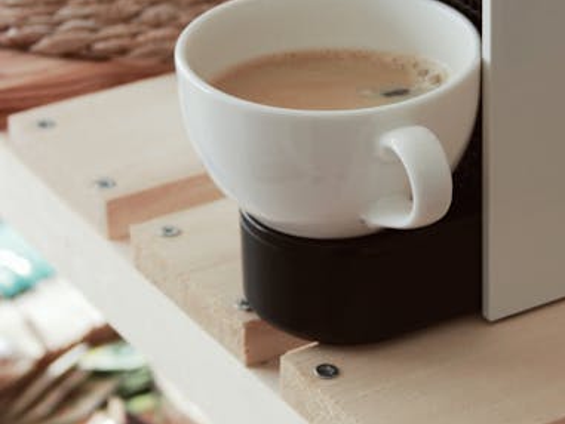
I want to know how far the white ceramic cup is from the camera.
96.5 cm

